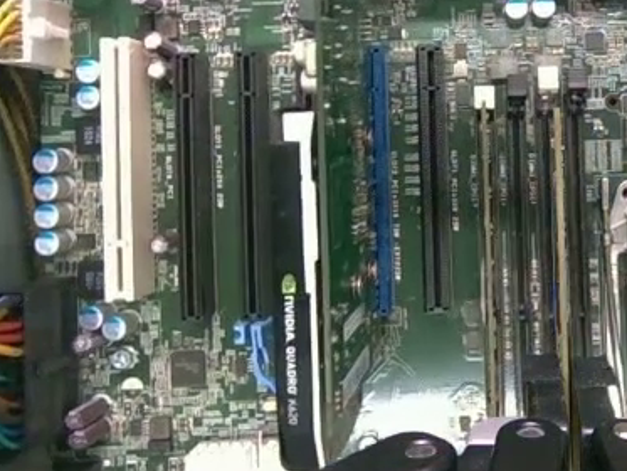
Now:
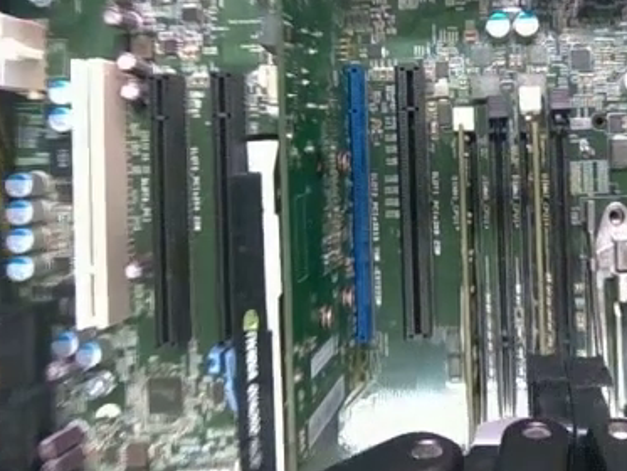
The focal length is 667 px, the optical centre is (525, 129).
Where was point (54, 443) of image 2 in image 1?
[80, 414]
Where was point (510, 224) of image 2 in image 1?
[526, 201]
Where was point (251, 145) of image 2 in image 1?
[287, 117]
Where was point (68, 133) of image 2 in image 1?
[95, 110]
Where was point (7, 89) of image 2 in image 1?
[34, 68]
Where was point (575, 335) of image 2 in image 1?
[590, 309]
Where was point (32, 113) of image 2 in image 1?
[58, 92]
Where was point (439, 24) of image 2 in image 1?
[458, 7]
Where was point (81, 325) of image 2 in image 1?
[109, 297]
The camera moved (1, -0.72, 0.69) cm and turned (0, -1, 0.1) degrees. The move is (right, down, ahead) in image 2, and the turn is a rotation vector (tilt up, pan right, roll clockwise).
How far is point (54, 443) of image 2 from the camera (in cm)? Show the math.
Same point in image 1: (80, 414)
Lens distortion: too large to triangulate
Depth ≈ 21.2 cm
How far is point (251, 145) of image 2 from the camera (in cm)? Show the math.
Same point in image 1: (287, 117)
Lens distortion: small
With the camera's turn undone = (287, 117) rotated by (0, 1, -0.1) degrees = (300, 117)
Parallax in x = 300 - 251 = 49 px
Pixels from centre = 300 - 525 = -225 px
Depth = (focal length * move right - pixels from centre * move ahead) / parallax = (667 * 1 - (-225) * 0.69) / 49 = (667 - (-155.25)) / 49 = 822.25 / 49 = 16.8 cm
